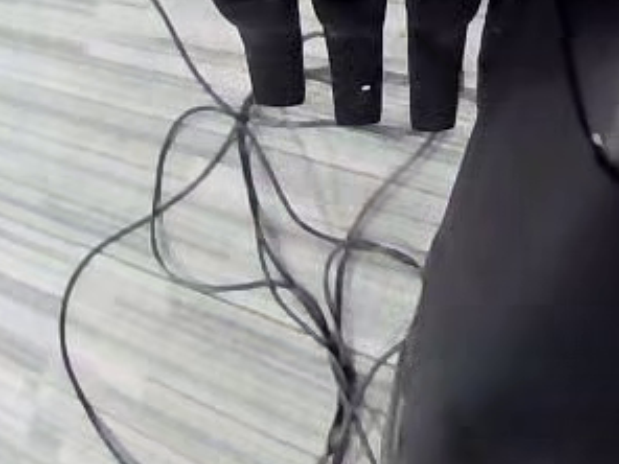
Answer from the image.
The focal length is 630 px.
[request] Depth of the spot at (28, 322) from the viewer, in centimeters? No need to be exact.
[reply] That's 105 cm.
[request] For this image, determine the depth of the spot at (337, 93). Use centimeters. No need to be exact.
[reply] Somewhere near 16 cm.
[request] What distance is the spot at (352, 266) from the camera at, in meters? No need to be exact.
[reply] About 0.76 m from the camera.
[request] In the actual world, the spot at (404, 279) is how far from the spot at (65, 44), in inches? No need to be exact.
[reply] ~26 in
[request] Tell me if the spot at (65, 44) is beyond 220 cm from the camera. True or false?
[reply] false
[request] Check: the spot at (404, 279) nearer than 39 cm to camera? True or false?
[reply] false
